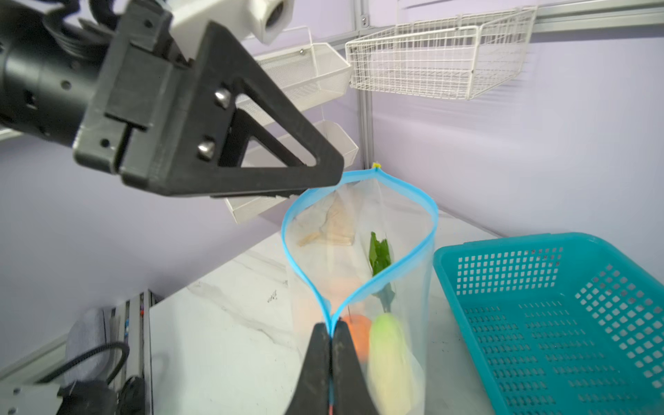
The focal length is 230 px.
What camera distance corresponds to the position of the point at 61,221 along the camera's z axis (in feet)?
1.436

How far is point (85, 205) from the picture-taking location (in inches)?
17.67

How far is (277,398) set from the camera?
0.363 m

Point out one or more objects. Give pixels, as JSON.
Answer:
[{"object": "zipper", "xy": [405, 192]}]

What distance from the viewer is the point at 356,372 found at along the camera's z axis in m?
0.067

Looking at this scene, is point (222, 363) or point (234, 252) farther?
point (234, 252)

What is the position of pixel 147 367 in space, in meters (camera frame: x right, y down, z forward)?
(-0.335, 0.291, 0.431)

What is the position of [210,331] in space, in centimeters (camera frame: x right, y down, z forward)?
(-23.5, 24.6, 46.7)

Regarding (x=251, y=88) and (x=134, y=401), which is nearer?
(x=251, y=88)

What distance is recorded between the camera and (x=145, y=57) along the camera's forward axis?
0.087 metres

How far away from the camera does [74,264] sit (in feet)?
1.561

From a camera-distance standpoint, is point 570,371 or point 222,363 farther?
point 222,363

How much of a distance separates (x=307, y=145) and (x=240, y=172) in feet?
0.111

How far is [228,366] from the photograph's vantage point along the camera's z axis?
0.411m

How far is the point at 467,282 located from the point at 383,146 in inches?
18.20

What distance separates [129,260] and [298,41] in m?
0.611

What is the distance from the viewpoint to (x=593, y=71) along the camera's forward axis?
332mm

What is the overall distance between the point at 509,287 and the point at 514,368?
0.400ft
